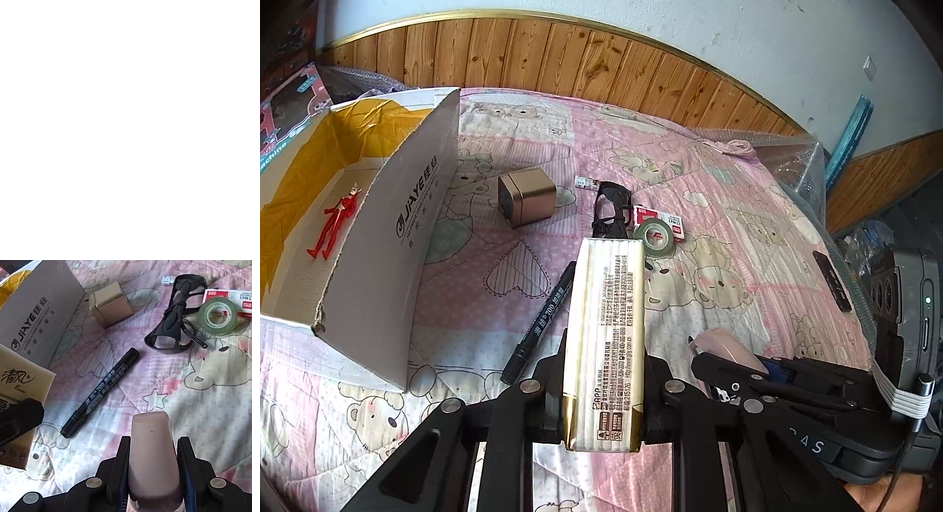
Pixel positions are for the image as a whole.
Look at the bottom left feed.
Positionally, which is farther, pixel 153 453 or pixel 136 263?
pixel 136 263

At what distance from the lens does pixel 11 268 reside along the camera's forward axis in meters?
0.69

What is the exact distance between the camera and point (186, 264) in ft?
1.06

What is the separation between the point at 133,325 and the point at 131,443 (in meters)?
0.22

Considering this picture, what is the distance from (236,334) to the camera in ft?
0.70

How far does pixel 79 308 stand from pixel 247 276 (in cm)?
30.7

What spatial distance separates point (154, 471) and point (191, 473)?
1.6 cm

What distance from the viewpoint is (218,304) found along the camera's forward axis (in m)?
0.22

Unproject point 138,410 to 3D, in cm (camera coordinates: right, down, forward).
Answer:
(1.3, 2.6, 22.1)

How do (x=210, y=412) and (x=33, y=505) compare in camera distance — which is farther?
(x=210, y=412)

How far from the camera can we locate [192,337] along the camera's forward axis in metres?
0.23

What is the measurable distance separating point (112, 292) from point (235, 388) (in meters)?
0.21

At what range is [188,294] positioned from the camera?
25.2 cm

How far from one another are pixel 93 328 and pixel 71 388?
109 millimetres

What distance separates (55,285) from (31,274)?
2.27 inches

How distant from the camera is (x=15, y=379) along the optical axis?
0.396 feet

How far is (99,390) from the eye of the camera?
243mm

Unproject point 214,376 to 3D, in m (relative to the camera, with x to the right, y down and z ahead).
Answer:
(0.089, -0.010, 0.198)

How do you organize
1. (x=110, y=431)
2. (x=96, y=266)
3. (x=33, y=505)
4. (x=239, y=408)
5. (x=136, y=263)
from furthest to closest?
(x=96, y=266) → (x=136, y=263) → (x=110, y=431) → (x=239, y=408) → (x=33, y=505)

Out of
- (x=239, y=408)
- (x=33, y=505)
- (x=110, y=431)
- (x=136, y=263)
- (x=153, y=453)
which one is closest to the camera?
(x=33, y=505)

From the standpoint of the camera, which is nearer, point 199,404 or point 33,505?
point 33,505

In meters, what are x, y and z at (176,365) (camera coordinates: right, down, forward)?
(0.056, -0.023, 0.227)

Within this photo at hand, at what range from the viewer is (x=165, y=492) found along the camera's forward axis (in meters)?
0.08
